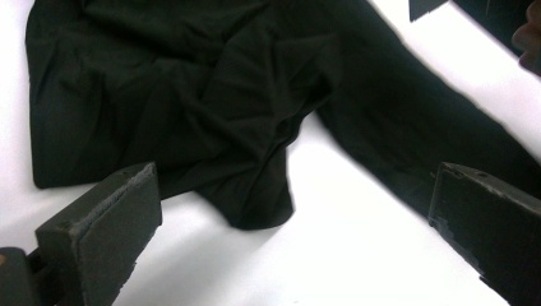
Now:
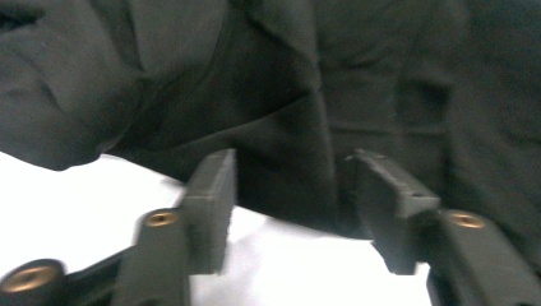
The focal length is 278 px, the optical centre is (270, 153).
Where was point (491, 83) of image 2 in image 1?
[385, 93]
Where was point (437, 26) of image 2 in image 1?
[355, 60]
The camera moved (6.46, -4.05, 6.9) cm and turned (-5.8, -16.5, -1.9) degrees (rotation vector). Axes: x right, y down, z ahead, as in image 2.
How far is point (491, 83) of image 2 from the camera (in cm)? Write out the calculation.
Match in image 1: (385, 93)
Lens distortion: small
With the camera's turn undone = (385, 93) rotated by (5.8, 16.5, 1.9) degrees = (504, 54)
Parallax in y = 54 - 83 = -29 px
Pixels from centre = 54 - 153 = -99 px
Depth = (focal length * move down - pixels from centre * move ahead) / parallax = (278 * (-4.05) - (-99) * 6.9) / (-29) = (-1125.9 - (-683.1)) / (-29) = -442.8 / (-29) = 15.3 cm
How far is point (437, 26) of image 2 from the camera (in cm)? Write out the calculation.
Match in image 1: (355, 60)
Lens distortion: small
With the camera's turn undone = (355, 60) rotated by (5.8, 16.5, 1.9) degrees = (465, 15)
Parallax in x = 465 - 437 = 28 px
Pixels from centre = 465 - 270 = 195 px
Depth = (focal length * move right - pixels from centre * move ahead) / parallax = (278 * 6.46 - 195 * 6.9) / 28 = (1795.88 - 1345.5) / 28 = 450.38 / 28 = 16.1 cm
